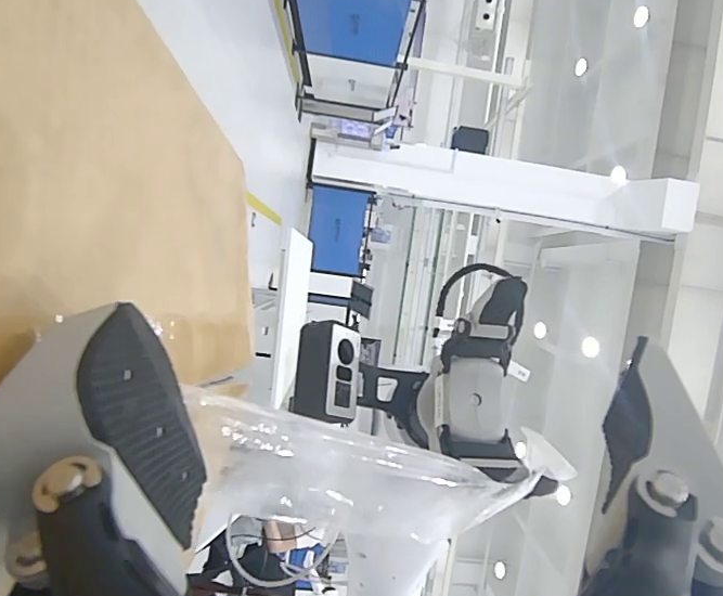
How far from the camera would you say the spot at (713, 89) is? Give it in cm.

Approx. 454 centimetres

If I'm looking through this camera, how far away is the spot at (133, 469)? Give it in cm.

Approx. 9 centimetres

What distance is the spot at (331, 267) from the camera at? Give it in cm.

Approx. 698 centimetres

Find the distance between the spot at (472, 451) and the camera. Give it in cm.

Approx. 32 centimetres

